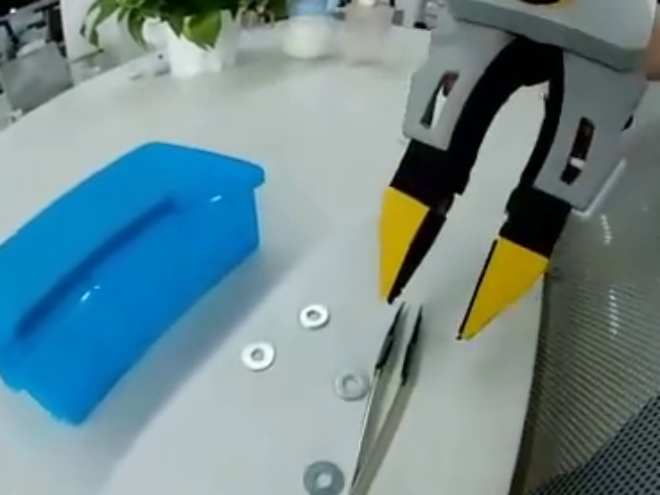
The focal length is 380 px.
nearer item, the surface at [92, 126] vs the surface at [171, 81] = the surface at [92, 126]
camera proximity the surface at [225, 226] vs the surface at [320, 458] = the surface at [320, 458]
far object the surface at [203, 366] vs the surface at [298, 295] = the surface at [298, 295]
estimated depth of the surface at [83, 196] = 0.22 m
